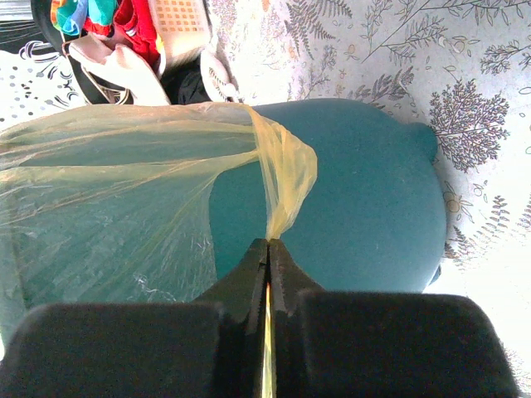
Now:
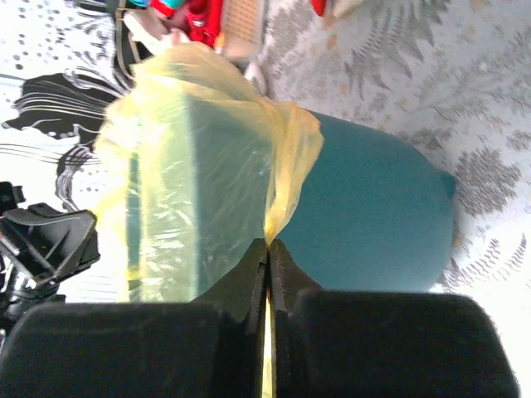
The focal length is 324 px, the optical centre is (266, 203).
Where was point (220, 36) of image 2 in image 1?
[157, 37]
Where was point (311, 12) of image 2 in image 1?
out of view
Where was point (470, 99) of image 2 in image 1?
[423, 22]
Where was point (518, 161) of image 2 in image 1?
[500, 88]
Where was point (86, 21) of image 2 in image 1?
[45, 66]
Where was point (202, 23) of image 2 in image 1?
[135, 31]
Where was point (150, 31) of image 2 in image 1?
[93, 58]
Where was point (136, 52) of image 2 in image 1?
[95, 82]
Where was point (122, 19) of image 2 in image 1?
[68, 54]
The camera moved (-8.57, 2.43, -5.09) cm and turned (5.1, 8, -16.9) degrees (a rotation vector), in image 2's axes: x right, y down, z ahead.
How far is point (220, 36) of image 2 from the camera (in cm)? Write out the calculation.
In image 1: (157, 37)
Lens distortion: small
Without the rotation = (157, 37) rotated by (-5.1, -8, 16.9) degrees = (161, 34)
Disparity in x = 161 − 220 = -59 px
Pixels from centre = 161 − 266 = -105 px
Depth = (focal length × move right − pixels from centre × move ahead) ÷ disparity = (324 × (-8.57) − (-105) × (-5.09)) ÷ (-59) = (-2776.68 − 534.45) ÷ (-59) = -3311.13 ÷ (-59) = 56.1 cm
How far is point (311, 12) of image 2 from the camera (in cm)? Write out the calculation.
In image 1: out of view, so can't triangulate
Depth by eye ≈ 52.2 cm
